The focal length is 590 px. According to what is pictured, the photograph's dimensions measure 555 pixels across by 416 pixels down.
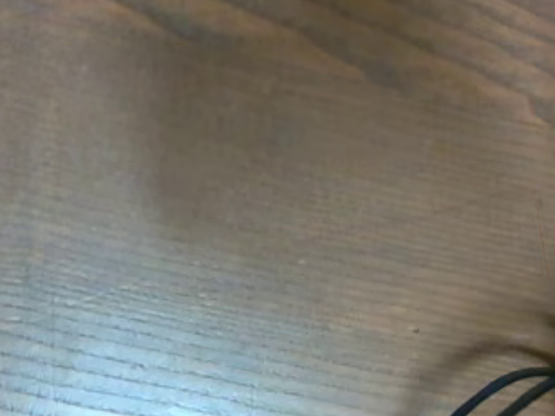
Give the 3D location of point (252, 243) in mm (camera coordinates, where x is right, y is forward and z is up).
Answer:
(-11, 255, -16)

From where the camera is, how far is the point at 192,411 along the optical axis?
250mm

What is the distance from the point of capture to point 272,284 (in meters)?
0.26

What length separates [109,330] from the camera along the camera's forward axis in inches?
9.68

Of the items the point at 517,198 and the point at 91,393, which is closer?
the point at 91,393

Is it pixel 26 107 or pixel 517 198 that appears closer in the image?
pixel 26 107

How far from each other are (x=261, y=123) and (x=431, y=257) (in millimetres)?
97

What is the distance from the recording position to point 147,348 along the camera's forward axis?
0.25m

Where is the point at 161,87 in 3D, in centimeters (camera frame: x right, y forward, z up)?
(-4.8, 25.1, 4.9)

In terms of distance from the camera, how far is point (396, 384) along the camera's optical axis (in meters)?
0.26

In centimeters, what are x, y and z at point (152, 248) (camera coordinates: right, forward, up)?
(-5.2, 24.9, -1.7)

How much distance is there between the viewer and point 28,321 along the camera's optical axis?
0.24 metres

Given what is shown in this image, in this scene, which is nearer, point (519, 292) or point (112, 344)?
point (112, 344)

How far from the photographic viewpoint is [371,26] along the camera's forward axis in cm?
26.4

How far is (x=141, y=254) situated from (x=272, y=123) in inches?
3.07

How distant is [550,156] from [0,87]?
242 mm

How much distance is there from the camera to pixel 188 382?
0.820 feet

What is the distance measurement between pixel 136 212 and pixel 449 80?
150 mm

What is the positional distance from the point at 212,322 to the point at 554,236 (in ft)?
0.54

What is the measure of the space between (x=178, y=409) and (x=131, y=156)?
10.9cm

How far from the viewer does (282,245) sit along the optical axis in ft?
0.84
